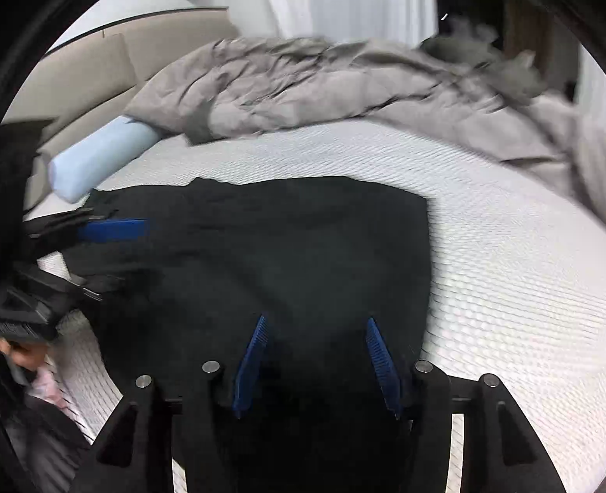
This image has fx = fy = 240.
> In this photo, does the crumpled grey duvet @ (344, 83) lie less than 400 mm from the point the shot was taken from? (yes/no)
No.
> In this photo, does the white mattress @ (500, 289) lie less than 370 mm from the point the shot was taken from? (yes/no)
Yes.
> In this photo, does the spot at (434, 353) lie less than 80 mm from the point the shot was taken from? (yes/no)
No.
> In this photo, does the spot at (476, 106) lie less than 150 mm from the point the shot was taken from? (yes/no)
No.
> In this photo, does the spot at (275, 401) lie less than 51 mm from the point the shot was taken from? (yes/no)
No.
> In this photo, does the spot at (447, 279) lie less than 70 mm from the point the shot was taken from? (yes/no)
No.
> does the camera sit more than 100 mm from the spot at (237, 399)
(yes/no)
No.
